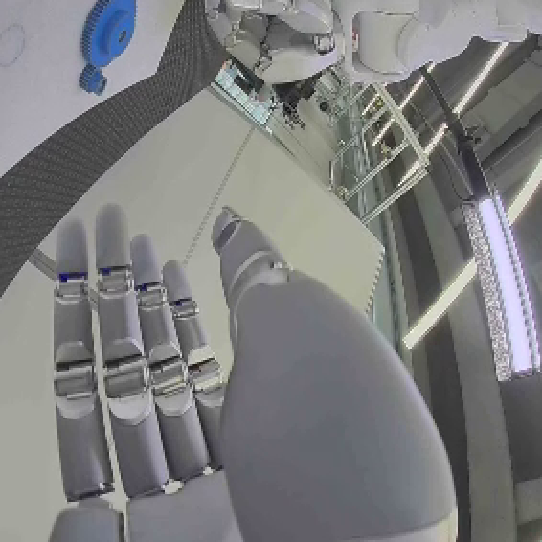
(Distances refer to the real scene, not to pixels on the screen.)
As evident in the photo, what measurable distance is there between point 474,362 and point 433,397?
40.7 cm

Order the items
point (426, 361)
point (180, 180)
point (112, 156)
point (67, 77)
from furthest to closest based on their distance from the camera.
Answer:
point (426, 361) → point (180, 180) → point (112, 156) → point (67, 77)

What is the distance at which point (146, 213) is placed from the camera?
3.084 feet

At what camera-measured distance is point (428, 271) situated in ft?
7.481

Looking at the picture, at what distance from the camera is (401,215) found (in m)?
2.782

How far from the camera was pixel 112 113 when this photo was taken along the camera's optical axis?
262 mm

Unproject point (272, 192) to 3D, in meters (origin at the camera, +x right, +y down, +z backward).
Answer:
(0.009, -0.281, -1.145)

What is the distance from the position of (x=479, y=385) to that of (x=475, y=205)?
1.658 metres

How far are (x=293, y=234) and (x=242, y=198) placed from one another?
0.268 metres

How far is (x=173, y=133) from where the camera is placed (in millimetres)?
982

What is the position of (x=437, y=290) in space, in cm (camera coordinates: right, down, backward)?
(155.4, 10.4, -213.3)

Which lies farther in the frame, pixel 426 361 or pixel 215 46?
pixel 426 361

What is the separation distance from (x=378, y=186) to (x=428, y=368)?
1.678 metres

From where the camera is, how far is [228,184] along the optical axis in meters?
1.074

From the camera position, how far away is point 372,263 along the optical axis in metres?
1.362

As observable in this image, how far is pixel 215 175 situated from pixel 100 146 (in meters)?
0.801

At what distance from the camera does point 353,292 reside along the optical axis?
130.5 centimetres

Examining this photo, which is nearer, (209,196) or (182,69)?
(182,69)

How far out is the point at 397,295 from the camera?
7.403ft

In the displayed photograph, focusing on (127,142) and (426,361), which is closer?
(127,142)

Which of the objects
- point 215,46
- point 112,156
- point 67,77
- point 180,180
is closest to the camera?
point 67,77

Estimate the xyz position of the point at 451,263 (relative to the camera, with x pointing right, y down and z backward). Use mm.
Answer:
(1683, -102, -2101)

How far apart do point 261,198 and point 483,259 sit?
33.78 inches
